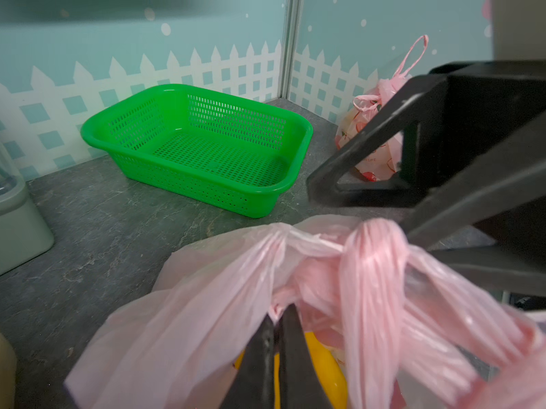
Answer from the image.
The estimated depth of the spot at pixel column 403, row 149 from the camera is 122 millimetres.
Measured point to point, the spot at pixel column 248, row 41 and the spot at pixel column 84, row 279 are 667 millimetres apart.
With the spot at pixel column 402, row 230 set to zero depth, the spot at pixel column 310, row 94 sits at 722 millimetres.
The real-world distance between the spot at pixel column 402, row 230 and the spot at pixel column 30, row 87 is approximately 595 millimetres.
The 3D distance between the spot at pixel column 310, row 94 and the spot at pixel column 403, row 149 comes to 752 millimetres.
The photo places the spot at pixel column 84, row 279 at a depth of 313 millimetres.
